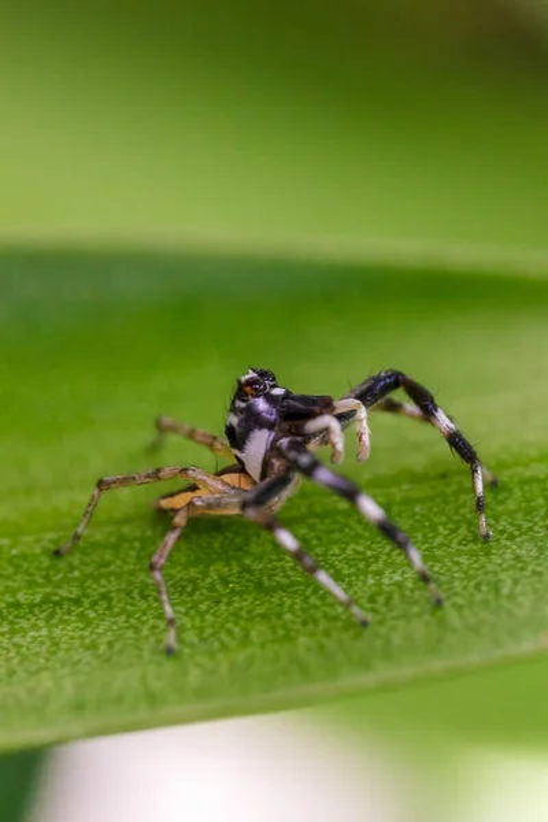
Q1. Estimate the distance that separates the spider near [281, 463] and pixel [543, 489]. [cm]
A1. 0.8 cm

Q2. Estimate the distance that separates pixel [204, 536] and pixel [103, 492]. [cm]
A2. 0.4 cm

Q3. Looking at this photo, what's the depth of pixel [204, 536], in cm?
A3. 4.9 cm

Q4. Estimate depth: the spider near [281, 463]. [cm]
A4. 4.8 cm

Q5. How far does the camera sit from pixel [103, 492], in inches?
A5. 1.9 in

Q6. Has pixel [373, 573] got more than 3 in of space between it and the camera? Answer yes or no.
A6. no

